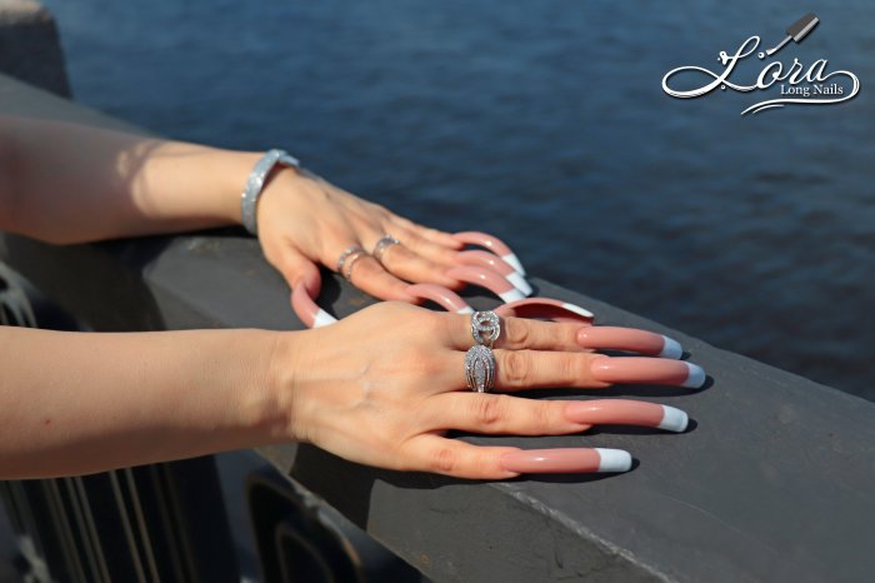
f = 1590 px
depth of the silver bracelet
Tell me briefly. 31.6 inches, roughly.
